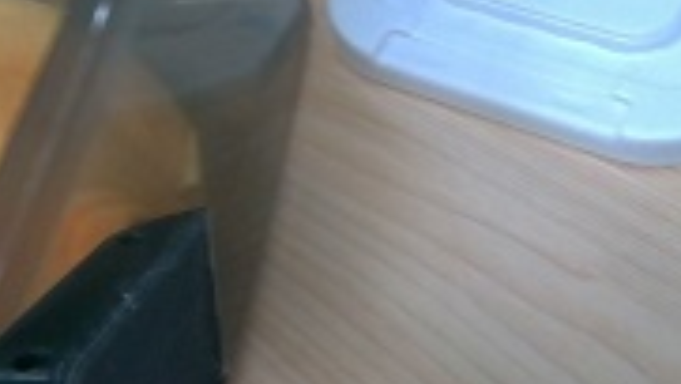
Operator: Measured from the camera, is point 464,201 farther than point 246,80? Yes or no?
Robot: No.
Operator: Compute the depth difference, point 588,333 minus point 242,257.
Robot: About -4.7 centimeters.
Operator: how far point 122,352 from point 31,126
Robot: About 8.1 centimeters.
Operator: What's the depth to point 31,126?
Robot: About 14.8 centimeters.
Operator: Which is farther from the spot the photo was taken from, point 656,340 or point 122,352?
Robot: Point 656,340.
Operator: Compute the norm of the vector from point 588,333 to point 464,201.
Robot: About 6.1 centimeters.
